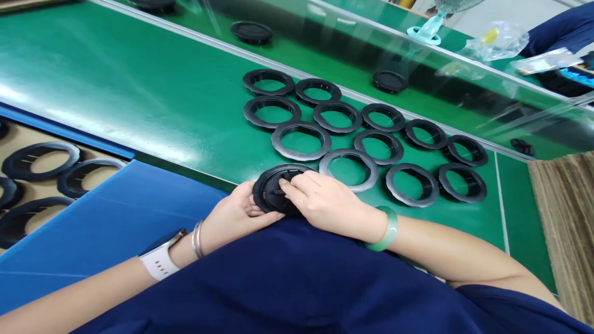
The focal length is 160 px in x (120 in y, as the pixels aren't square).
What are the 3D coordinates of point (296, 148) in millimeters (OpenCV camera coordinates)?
(1, -53, 343)

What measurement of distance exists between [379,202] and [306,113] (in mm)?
312

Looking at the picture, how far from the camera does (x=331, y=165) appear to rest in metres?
0.324

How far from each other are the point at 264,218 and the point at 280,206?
0.035 metres

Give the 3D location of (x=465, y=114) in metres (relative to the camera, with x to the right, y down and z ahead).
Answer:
(1.579, -0.657, 1.257)

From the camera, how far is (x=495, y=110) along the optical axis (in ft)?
3.957

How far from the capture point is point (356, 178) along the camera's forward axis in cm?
32.6

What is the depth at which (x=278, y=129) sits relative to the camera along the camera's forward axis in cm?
32.7

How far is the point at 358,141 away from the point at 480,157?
0.349 metres

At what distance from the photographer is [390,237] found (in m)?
0.196

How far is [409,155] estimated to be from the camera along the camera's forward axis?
1.195 feet

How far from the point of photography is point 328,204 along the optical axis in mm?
198

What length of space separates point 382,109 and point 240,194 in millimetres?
417

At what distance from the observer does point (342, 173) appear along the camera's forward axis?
32.2 cm

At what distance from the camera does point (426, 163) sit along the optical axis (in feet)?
1.172

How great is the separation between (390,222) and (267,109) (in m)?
0.374

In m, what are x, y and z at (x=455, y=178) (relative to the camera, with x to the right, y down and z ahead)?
(0.387, 0.039, 0.337)
